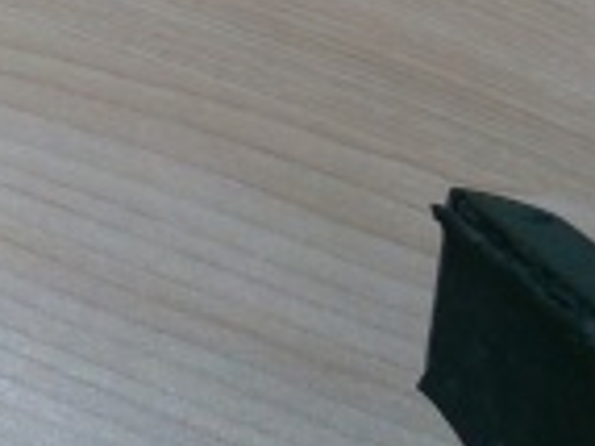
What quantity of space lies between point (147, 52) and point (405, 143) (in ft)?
0.19

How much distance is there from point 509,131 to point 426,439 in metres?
0.07

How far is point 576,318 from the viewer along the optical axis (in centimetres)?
8.4

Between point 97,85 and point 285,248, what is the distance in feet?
0.18

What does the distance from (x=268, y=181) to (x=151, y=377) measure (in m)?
0.05

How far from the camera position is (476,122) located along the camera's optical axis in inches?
7.80

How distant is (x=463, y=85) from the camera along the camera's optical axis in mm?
203

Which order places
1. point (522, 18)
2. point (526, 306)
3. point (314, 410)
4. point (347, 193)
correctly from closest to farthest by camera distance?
point (526, 306) → point (314, 410) → point (347, 193) → point (522, 18)

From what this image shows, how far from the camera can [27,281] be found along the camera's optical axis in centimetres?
16.7

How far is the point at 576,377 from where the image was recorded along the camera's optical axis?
0.272 ft

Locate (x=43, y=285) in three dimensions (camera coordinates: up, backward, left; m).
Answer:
(-0.012, -0.166, 0.048)

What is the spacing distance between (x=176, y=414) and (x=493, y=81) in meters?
0.10

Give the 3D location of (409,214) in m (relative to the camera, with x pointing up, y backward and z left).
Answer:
(0.002, -0.184, -0.021)

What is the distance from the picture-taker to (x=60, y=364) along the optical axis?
159 millimetres

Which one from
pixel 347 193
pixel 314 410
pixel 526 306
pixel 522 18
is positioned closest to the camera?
pixel 526 306

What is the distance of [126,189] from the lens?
0.589ft

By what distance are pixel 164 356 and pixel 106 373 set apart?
0.01 m

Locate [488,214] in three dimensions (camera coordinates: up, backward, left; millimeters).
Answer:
(1, -100, -19)

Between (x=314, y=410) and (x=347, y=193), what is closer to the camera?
(x=314, y=410)

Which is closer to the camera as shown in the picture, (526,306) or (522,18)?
(526,306)

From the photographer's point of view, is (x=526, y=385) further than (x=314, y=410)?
No

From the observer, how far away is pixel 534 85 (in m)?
0.20

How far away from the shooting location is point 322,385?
0.539 ft
